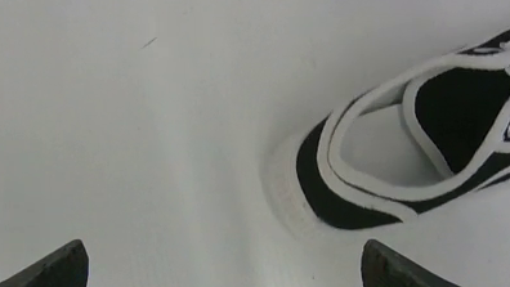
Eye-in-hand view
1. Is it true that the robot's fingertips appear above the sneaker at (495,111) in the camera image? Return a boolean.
false
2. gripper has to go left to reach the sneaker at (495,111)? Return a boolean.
false
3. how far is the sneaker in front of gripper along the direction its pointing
~0.120 metres
